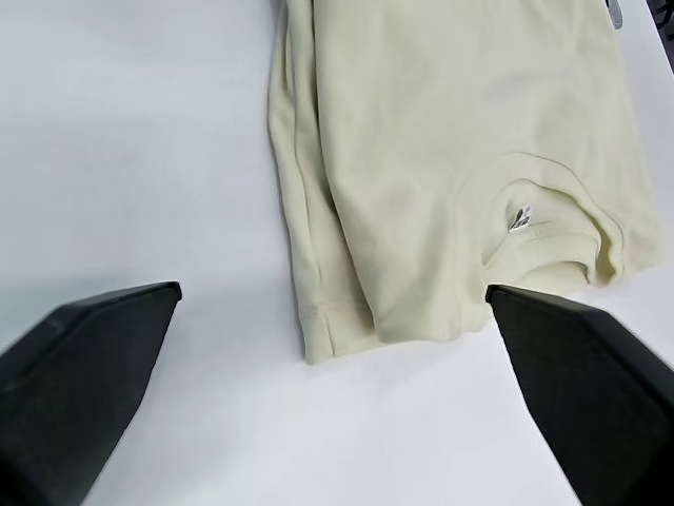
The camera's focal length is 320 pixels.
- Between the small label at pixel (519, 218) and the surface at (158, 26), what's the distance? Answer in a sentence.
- I get 18.0 cm.
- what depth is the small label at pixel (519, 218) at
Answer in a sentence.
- I'd estimate 17.0 cm.
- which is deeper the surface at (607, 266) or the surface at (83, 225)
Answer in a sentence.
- My answer is the surface at (607, 266).
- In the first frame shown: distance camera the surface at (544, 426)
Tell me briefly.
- 7.3 cm from the camera.
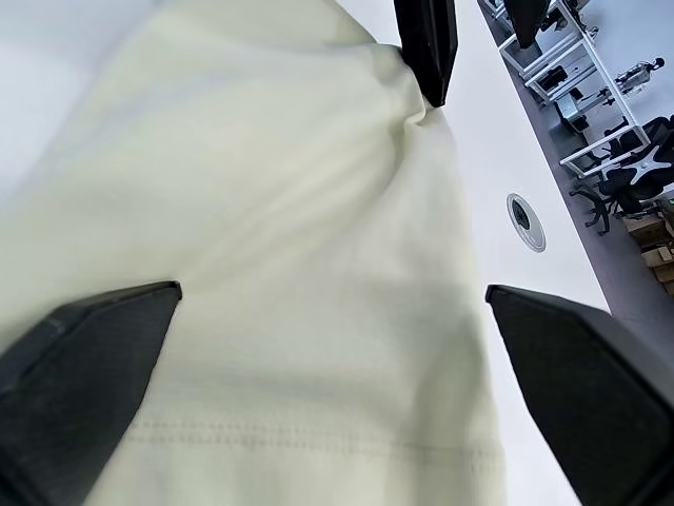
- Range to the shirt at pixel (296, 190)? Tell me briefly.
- Close to 11.6 cm.
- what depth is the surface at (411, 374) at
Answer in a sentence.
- It's about 10.1 cm away.
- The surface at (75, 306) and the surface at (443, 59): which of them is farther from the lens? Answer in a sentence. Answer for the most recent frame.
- The surface at (443, 59) is farther.
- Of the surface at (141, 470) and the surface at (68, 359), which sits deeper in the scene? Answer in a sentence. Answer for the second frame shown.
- It's the surface at (141, 470).
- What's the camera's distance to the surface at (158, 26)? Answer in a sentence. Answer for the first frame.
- Its depth is about 11.3 cm.
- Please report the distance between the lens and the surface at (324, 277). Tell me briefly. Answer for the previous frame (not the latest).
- Roughly 13.1 cm.
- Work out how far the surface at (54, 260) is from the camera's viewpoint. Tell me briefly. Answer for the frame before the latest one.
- Looks like 9.6 cm.
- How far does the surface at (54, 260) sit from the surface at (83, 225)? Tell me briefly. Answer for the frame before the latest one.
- ~1.3 cm
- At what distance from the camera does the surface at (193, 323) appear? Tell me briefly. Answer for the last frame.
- Around 9.3 cm.
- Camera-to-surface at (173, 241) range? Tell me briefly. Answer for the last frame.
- 9.2 cm or so.
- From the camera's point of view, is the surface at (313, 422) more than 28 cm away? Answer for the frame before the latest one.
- No.
